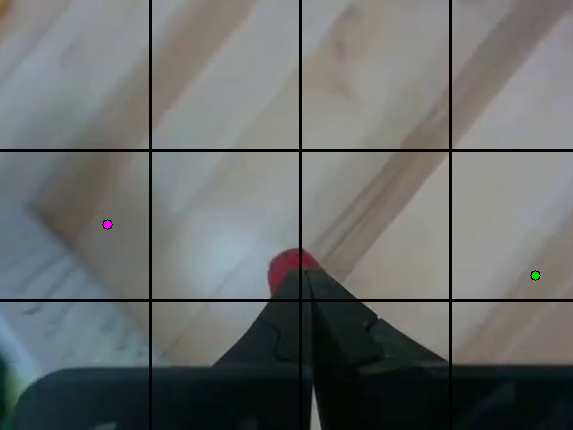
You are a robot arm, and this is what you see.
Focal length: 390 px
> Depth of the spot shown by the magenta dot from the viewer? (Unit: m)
Approx. 0.206 metres.
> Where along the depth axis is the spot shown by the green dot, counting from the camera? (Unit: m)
Approx. 0.164 metres.
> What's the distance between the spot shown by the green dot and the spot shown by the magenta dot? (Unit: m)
Approx. 0.205 metres.
